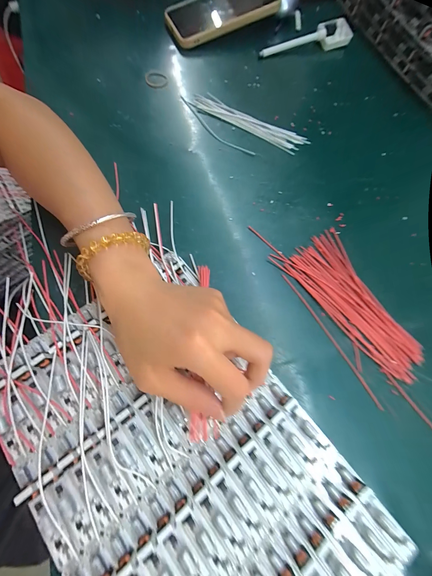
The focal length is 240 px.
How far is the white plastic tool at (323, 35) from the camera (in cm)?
31.9
